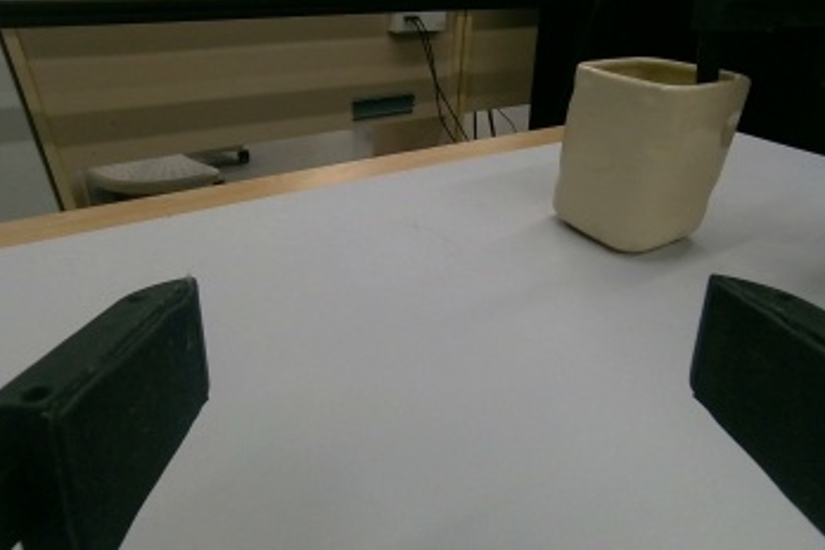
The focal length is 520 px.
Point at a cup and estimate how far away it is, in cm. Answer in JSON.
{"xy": [650, 126], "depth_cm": 28.9}
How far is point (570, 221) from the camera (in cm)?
35.8
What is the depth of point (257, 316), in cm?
27.5
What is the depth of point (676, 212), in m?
0.323
